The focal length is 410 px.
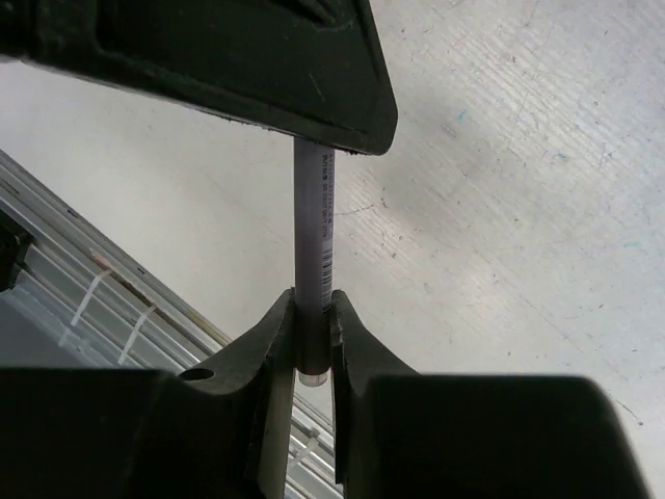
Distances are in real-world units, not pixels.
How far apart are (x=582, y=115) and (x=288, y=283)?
19.3 centimetres

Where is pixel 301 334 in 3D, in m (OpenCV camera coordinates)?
(-0.010, 0.025, 0.129)

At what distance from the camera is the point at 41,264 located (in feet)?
1.09

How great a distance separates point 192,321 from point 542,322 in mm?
243

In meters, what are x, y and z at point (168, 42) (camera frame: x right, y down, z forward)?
(-0.025, -0.032, 0.060)

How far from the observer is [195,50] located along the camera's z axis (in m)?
0.06

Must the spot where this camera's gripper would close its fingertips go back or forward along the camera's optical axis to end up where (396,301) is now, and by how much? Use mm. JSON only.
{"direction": "forward", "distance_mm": 112}

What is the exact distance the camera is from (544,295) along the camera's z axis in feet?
0.78

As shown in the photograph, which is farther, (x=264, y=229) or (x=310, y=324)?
(x=264, y=229)

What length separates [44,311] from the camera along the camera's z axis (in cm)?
34.7

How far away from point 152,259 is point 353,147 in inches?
9.63

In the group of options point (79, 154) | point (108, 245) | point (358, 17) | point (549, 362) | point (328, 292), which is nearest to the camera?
point (358, 17)

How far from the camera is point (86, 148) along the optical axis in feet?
0.91

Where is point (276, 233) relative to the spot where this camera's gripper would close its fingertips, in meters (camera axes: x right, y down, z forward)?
(-0.030, -0.031, 0.116)

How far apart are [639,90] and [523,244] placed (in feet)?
0.29

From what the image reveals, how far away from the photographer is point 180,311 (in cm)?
31.0

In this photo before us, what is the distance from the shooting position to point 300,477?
0.34 metres

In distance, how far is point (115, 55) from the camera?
0.167ft

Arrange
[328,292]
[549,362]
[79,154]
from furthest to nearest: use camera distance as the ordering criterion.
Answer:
[79,154], [549,362], [328,292]

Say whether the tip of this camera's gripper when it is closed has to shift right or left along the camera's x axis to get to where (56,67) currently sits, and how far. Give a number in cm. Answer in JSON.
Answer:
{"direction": "left", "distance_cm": 2.5}

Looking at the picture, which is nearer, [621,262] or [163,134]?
[621,262]

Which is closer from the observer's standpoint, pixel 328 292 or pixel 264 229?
pixel 328 292

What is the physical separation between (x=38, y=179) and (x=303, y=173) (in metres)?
0.28

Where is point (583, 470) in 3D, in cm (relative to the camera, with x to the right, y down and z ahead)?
(1.9, 1.6, 3.1)

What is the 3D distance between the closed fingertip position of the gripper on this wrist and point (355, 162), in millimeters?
113

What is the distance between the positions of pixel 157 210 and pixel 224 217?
52 millimetres

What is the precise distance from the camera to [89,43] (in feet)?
0.15
